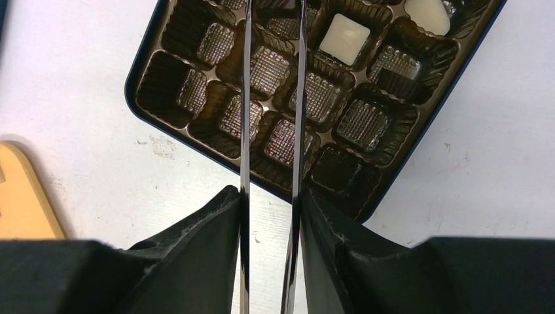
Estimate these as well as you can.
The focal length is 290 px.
Hey, can you tell whether the gripper is left or right of the dark blue gridded box at (x=178, y=62) in this picture? Right.
Is the claw currently positioned left of the yellow tray at (x=27, y=218)? Reply YES or NO. NO.
The yellow tray at (x=27, y=218) remains still. In the picture, must the dark blue gridded box at (x=178, y=62) travel down or up to get to it? Down.
Would the gripper fingertips overshoot the dark blue gridded box at (x=178, y=62) given a forward move of 5.2 centimeters? Reply YES or NO. NO.
